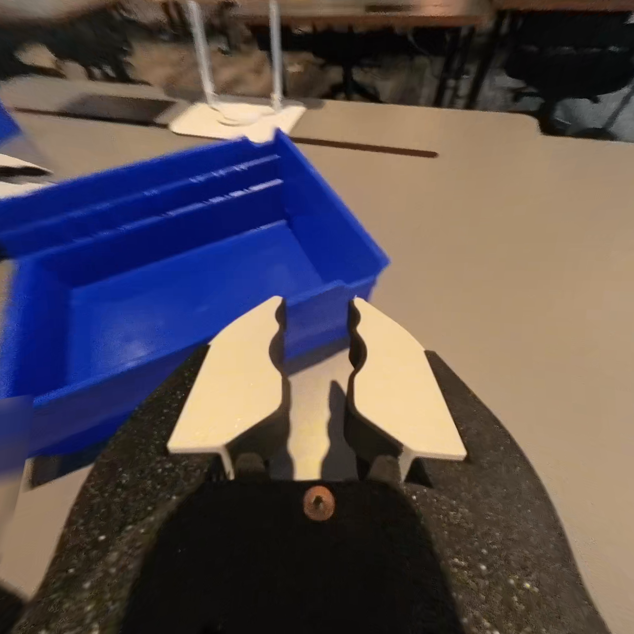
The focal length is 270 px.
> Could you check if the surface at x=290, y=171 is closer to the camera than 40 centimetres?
Yes
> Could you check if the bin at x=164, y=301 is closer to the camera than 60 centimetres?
Yes
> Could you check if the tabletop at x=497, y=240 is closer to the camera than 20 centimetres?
No
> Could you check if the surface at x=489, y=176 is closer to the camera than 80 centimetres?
Yes
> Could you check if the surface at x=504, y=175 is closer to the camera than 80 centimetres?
Yes
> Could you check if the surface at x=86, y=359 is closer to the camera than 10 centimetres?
No
